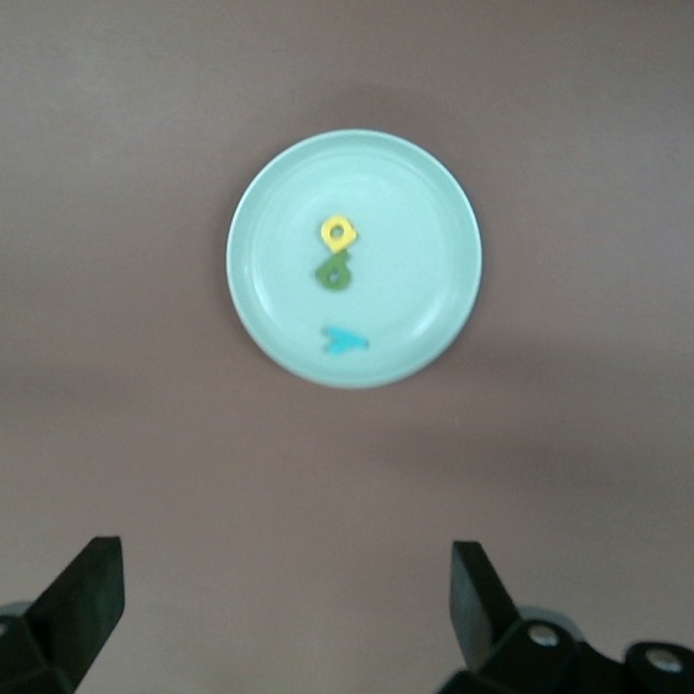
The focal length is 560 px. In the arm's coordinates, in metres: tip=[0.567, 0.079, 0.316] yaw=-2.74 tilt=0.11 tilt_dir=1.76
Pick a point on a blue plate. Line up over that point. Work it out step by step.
Blue plate: pixel (365, 333)
Where the gripper would land: (320, 339)
Offset right in the image ≈ 0.037 m
Offset up in the image ≈ 0.005 m
Image right, in the arm's axes = (cos(yaw), sin(yaw)) = (cos(-2.74), sin(-2.74)) = (-0.920, -0.391)
Image up, in the arm's axes = (-sin(yaw), cos(yaw)) = (0.391, -0.920)
Move = offset right * image right + offset up * image up = 0.037 * (-0.920, -0.391) + 0.005 * (0.391, -0.920) = (-0.032, -0.019) m
Goal = tip + move = (0.567, 0.079) + (-0.032, -0.019) = (0.535, 0.060) m
Distance to move = sqrt((-0.032)^2 + (-0.019)^2) = 0.037 m
Lined up already (within 0.02 m)? 0.037 >= 0.02, so no
